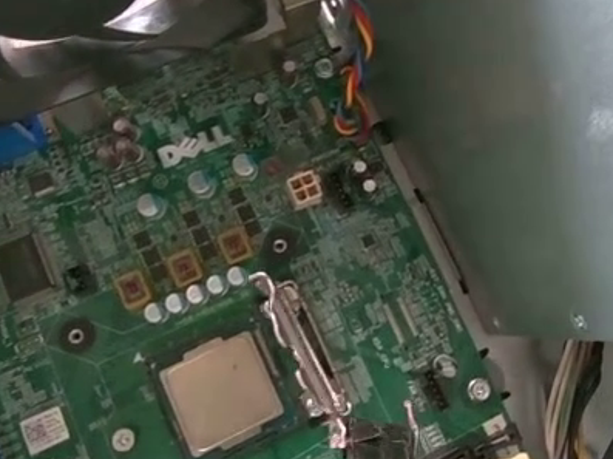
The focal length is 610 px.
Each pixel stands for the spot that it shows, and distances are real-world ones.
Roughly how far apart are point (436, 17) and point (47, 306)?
158 millimetres

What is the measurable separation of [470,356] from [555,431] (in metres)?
0.039

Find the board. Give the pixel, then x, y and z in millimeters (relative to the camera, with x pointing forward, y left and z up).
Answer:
(85, 206), at (221, 78, 8)

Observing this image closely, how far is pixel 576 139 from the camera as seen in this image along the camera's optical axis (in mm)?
124

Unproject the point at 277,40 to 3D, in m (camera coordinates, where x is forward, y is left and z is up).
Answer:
(0.215, 0.010, 0.067)

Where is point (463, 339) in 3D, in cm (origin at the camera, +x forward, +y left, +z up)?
(22.2, -5.8, -4.0)

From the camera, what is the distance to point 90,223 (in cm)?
22.0

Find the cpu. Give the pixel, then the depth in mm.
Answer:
(220, 394), 207 mm

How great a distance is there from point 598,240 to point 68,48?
148 mm

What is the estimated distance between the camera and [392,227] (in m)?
0.227

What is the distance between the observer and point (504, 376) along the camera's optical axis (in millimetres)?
230

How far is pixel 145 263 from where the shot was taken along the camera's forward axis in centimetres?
21.8

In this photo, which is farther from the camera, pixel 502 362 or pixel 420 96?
pixel 502 362

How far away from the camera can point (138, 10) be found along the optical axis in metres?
0.171

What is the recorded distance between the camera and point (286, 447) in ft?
0.697

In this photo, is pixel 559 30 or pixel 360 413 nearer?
pixel 559 30

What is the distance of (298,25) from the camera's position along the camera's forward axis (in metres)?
0.220

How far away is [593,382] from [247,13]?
163mm

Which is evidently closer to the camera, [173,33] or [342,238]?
[173,33]
